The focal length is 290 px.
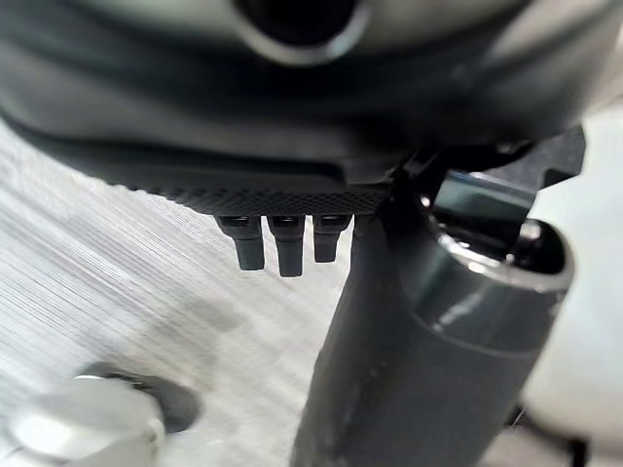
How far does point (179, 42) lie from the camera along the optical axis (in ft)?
0.14

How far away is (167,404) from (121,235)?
1.007 ft

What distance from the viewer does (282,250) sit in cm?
17.7

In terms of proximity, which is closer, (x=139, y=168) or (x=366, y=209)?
(x=139, y=168)

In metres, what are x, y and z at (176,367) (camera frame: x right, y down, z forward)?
(-0.265, 0.218, 0.532)

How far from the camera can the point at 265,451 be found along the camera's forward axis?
591 millimetres

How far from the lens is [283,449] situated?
601 millimetres

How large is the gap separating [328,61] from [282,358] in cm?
59.9

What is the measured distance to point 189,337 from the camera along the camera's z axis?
53.4cm

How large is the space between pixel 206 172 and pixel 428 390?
2.57 inches

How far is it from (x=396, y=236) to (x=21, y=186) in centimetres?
63.1

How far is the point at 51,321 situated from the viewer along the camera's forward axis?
48.4 cm

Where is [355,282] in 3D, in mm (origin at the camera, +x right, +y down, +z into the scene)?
(8, 9, 74)

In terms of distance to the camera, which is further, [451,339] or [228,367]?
[228,367]

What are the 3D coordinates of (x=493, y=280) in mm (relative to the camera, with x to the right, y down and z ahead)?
(29, 6, 51)

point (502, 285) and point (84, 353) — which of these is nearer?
point (502, 285)

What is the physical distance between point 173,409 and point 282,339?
22.4 cm

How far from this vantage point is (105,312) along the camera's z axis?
50.2 cm

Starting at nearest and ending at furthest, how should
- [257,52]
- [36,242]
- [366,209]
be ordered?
[257,52]
[366,209]
[36,242]

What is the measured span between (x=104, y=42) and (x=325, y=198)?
0.175 feet

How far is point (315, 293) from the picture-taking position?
583 millimetres

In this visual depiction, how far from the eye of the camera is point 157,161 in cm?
6.0

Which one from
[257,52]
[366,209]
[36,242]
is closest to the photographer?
[257,52]
